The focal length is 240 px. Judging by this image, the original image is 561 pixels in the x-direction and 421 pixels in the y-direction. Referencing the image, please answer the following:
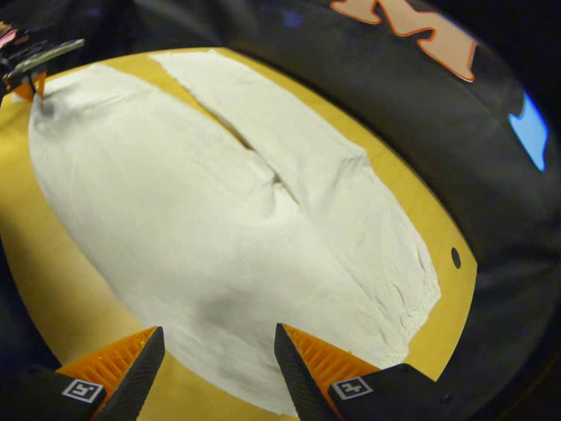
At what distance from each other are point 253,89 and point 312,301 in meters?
0.428

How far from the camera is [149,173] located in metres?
0.221

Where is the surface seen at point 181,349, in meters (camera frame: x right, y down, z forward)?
(-0.072, 0.127, 0.145)

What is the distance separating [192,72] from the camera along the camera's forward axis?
1.288 ft

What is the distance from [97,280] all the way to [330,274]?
228mm

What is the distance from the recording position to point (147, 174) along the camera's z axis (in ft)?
0.721

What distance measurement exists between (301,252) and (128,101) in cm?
36.4

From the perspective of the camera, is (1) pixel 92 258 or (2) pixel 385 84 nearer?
(1) pixel 92 258

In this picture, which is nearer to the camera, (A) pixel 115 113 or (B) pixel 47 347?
(B) pixel 47 347

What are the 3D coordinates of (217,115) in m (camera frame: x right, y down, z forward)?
(-0.086, -0.167, 0.323)

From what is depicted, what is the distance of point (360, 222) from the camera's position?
304 mm

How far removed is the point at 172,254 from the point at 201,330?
0.080m

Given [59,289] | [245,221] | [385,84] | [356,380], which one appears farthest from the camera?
[385,84]

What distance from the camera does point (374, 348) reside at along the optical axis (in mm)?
210

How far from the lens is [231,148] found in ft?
0.944

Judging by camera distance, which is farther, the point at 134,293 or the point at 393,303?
the point at 393,303

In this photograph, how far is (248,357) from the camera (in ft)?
0.528

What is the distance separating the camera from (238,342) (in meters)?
0.166

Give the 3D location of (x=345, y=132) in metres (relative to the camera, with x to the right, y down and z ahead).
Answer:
(0.138, -0.175, 0.440)

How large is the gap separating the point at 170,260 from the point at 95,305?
0.083m

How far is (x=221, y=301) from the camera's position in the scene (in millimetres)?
180

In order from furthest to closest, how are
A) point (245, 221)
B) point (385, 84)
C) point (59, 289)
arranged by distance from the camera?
point (385, 84)
point (245, 221)
point (59, 289)

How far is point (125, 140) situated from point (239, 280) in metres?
0.238
